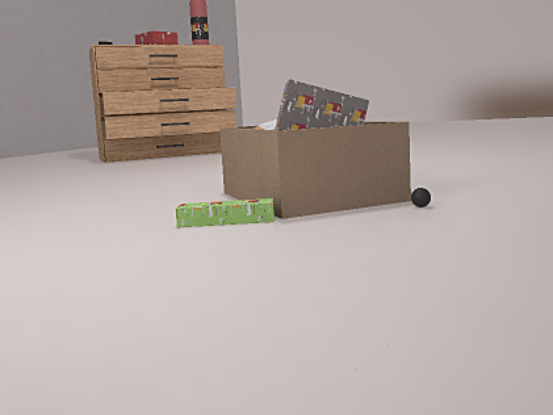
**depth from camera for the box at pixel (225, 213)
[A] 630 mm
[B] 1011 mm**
B

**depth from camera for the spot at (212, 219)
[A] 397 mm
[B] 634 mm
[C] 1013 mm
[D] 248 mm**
C

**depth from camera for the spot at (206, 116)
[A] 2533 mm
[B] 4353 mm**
A

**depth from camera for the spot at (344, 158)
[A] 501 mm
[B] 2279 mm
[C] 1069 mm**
C

